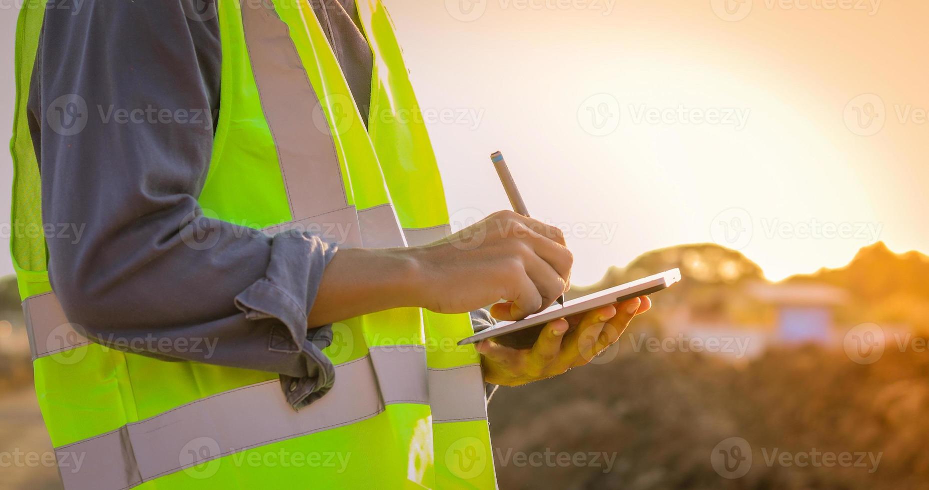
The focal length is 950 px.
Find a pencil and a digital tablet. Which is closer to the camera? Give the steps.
Pencil: pixel (513, 191), depth: about 84.0 cm
Digital tablet: pixel (582, 304), depth: about 73.7 cm
Comparison: 73.7 < 84.0
Answer: digital tablet
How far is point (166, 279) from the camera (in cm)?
57.6
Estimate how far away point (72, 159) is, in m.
0.58
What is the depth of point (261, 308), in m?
0.57
